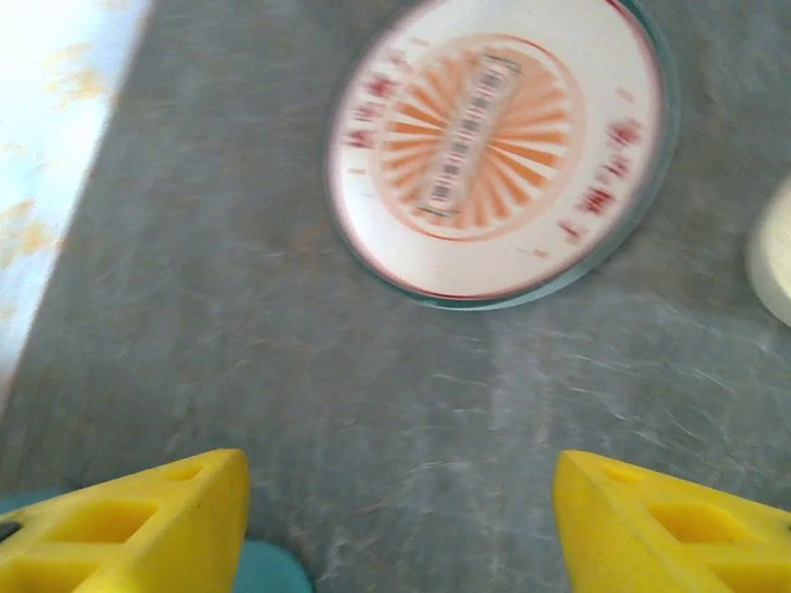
- Where does the orange-patterned plate at pixel x=494, y=141 sit, left or right, with respect to the gripper?
- Right.
- At what distance from the camera does the orange-patterned plate at pixel x=494, y=141 appear?
- Around 0.25 m.
- As seen by the hand camera, should the hand move up or down to line up on the orange-patterned plate at pixel x=494, y=141?
- Up.
